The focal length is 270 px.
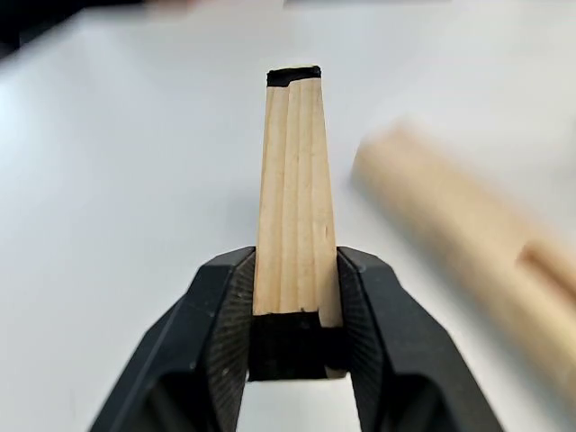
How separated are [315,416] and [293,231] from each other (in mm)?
65

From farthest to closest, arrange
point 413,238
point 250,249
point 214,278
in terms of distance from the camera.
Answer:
point 413,238 → point 250,249 → point 214,278

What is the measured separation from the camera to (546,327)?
0.092 m

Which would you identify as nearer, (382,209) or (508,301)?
(508,301)

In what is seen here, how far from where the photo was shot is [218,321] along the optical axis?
2.32 inches

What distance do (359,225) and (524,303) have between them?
0.245 feet

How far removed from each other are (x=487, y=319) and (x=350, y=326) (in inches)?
2.99

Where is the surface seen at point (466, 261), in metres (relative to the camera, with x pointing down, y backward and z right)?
(0.010, -0.114, 0.072)

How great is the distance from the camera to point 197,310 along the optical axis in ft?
0.198

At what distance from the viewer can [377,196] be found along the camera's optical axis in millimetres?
156

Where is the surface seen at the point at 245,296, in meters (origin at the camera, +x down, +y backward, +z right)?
(0.017, -0.077, -0.014)

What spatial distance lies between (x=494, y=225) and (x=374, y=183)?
0.060m

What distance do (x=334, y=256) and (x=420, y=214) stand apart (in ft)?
0.212

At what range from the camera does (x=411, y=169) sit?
5.47 inches

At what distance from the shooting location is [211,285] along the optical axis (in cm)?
6.7

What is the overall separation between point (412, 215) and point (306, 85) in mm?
84

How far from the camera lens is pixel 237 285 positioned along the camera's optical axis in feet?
0.235

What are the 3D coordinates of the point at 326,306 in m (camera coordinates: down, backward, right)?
(0.021, -0.082, 0.010)

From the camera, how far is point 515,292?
99 mm

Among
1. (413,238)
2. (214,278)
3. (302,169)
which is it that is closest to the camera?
(214,278)

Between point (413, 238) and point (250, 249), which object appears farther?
point (413, 238)

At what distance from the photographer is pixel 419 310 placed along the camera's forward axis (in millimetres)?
60
